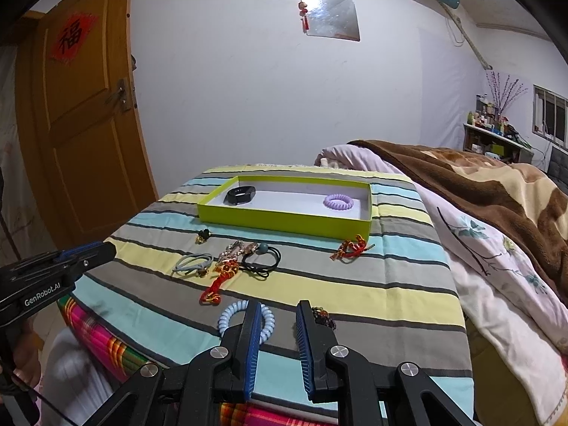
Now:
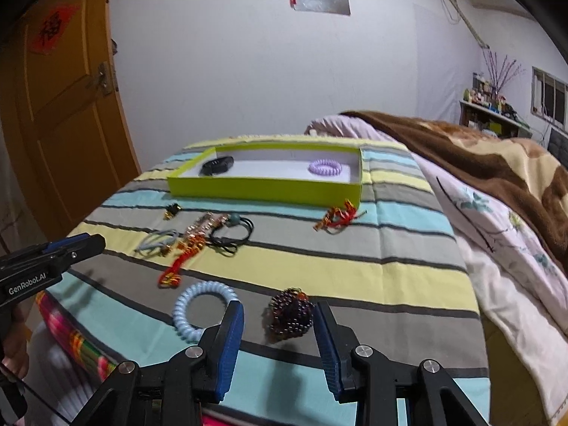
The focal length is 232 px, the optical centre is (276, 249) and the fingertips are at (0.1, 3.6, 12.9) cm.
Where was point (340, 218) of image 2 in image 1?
[353, 249]
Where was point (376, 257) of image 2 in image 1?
[382, 282]
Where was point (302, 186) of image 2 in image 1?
[319, 220]
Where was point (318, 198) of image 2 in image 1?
[333, 232]
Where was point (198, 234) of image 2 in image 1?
[232, 260]
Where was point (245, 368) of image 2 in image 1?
[284, 368]
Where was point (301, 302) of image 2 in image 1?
[325, 317]
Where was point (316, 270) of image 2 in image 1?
[334, 292]
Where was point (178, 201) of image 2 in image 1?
[208, 227]
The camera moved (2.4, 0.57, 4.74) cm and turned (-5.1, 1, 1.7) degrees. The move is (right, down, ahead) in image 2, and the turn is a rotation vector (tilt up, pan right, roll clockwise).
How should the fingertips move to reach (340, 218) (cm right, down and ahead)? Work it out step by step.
Match in image 1: (353, 249)
Lens distortion: small
With the camera's turn undone = (353, 249) rotated by (5.1, -1, -1.7) degrees = (349, 226)
Shift in x = 349 − 340 = 9 px, too small to triangulate
Depth by eye ≈ 23.5 cm
Right of the camera ≈ 6.8 cm
Down from the camera ≈ -3.4 cm
Offset = (right, down, depth) − fingertips = (6.8, -3.4, 23.5) − (0.1, 3.6, 12.9) = (6.7, -7.0, 10.6) cm
Between the fingers? no
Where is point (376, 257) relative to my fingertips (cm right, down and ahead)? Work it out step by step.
Match in image 1: (382, 282)
Lens distortion: small
With the camera's turn undone = (382, 282) rotated by (5.1, -1, -1.7) degrees = (377, 258)
Shift in x = 377 − 376 = 1 px, too small to triangulate
Depth by eye ≈ 19.8 cm
Right of the camera ≈ 9.2 cm
Down from the camera ≈ 0.7 cm
Offset = (right, down, depth) − fingertips = (9.2, 0.7, 19.8) − (0.1, 3.6, 12.9) = (9.1, -2.9, 6.9) cm
Between the fingers? no
